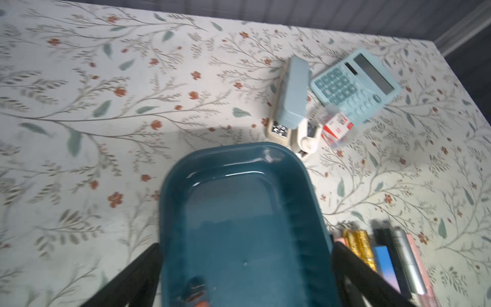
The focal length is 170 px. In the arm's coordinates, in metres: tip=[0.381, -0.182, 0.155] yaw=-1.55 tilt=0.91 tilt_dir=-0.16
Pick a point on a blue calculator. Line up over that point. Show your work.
Blue calculator: pixel (357, 84)
Spot straight below the gripper: (221, 242)
Gap right in the picture ≈ 0.254 m
Gap up in the picture ≈ 0.265 m
Picture right, in the arm's axes = (cos(yaw), sin(yaw)) = (cos(-1.55), sin(-1.55)) = (0.021, -1.000)
Picture up, in the arm's axes = (-sin(yaw), cos(yaw)) = (1.000, 0.021)
Move = gap right × picture right + gap up × picture up = 0.254 × (0.021, -1.000) + 0.265 × (1.000, 0.021) = (0.270, -0.248) m
Target = tip + move = (0.381, -0.182) + (0.270, -0.248) = (0.651, -0.430) m
Length of the move = √(0.270² + (-0.248)²) = 0.367 m
Lined up before the move (within 0.02 m)? 0.367 ≥ 0.02, so no
